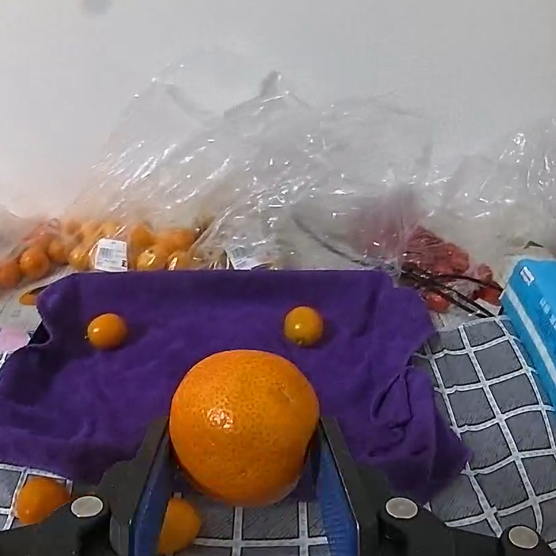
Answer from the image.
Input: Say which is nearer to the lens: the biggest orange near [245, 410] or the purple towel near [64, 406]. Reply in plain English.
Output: In the depth comparison of the biggest orange near [245, 410] and the purple towel near [64, 406], the closer one is the biggest orange.
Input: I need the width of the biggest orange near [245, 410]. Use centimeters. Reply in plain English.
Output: The biggest orange near [245, 410] is approximately 3.7 centimeters in width.
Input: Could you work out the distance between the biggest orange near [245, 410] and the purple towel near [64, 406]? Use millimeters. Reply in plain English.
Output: As the crow flies, the biggest orange near [245, 410] to the purple towel near [64, 406] is 273 millimeters.
